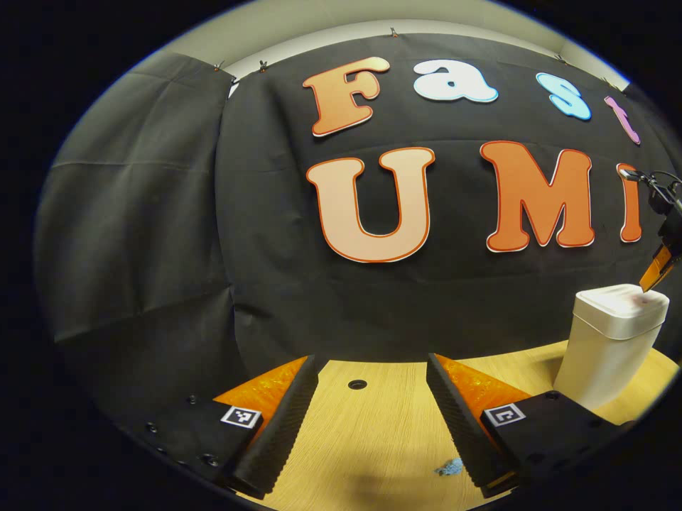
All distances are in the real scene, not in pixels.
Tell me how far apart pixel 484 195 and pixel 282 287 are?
58.4 centimetres

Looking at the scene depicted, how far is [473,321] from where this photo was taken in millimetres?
482

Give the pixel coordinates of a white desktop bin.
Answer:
[609,355]

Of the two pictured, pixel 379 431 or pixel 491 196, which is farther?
pixel 491 196

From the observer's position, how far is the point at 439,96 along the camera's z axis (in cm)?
43.6

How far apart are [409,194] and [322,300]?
387mm

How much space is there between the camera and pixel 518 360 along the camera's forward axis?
14.71 inches

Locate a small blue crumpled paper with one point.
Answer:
[448, 467]

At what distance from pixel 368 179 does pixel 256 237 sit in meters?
0.346

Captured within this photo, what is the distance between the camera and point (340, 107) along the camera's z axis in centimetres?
53.9

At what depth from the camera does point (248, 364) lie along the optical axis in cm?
54.3

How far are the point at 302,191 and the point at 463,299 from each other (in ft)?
1.761

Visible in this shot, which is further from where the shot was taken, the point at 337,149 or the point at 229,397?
the point at 337,149

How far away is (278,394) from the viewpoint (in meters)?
0.094

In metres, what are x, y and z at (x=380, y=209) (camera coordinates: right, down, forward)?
(0.094, -0.127, 0.534)

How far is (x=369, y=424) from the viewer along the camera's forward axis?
323mm

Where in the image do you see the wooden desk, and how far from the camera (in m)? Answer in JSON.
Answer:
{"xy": [386, 426], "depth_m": 0.310}

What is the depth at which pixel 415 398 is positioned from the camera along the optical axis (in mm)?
383

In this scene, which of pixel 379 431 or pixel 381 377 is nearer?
pixel 379 431

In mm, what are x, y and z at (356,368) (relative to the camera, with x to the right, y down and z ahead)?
(35, 354, 554)
